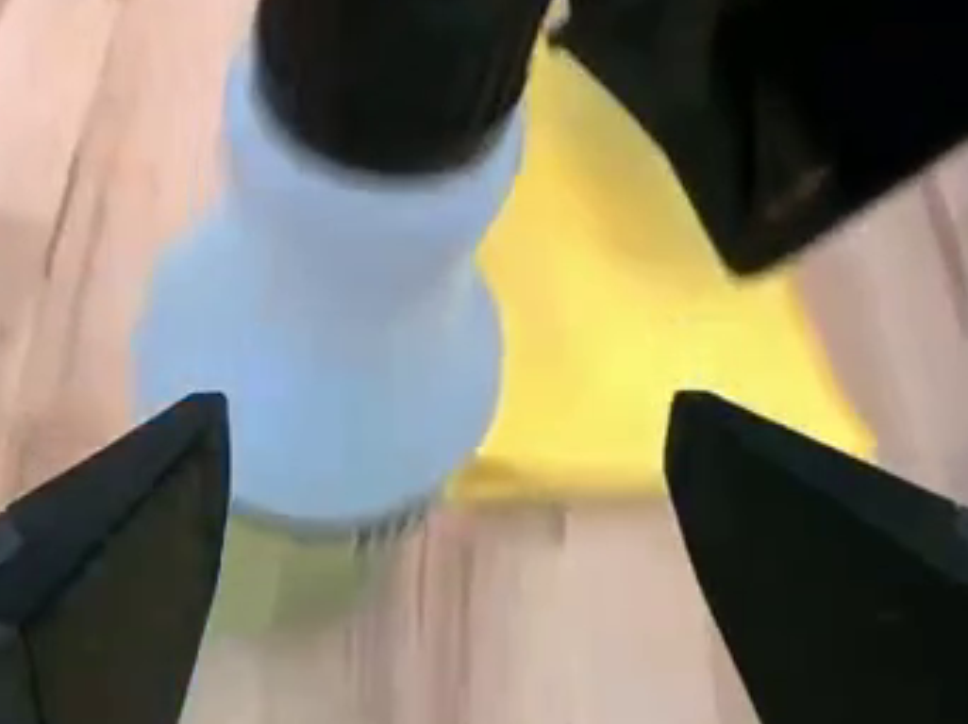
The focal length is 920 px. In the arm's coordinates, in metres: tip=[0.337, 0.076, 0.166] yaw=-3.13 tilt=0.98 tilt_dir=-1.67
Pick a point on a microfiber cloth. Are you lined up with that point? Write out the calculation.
Microfiber cloth: pixel (635, 320)
Going straight down, the gripper lands at: (317, 704)
Offset right in the image ≈ 0.109 m
Offset up in the image ≈ 0.129 m
Image right, in the arm's axes = (cos(yaw), sin(yaw)) = (cos(-3.13), sin(-3.13)) = (-1.000, -0.012)
Image up, in the arm's axes = (-sin(yaw), cos(yaw)) = (0.012, -1.000)
Move = offset right * image right + offset up * image up = 0.109 * (-1.000, -0.012) + 0.129 * (0.012, -1.000) = (-0.107, -0.130) m
Goal = tip + move = (0.337, 0.076) + (-0.107, -0.130) = (0.230, -0.054) m
Length of the move = sqrt((-0.107)^2 + (-0.130)^2) = 0.168 m
Lined up (within 0.02 m)? 0.168 >= 0.02, so no
